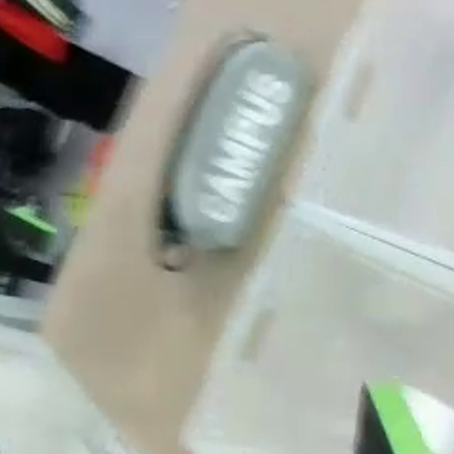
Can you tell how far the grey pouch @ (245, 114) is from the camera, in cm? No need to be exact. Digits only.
65
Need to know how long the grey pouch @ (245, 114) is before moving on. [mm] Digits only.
255
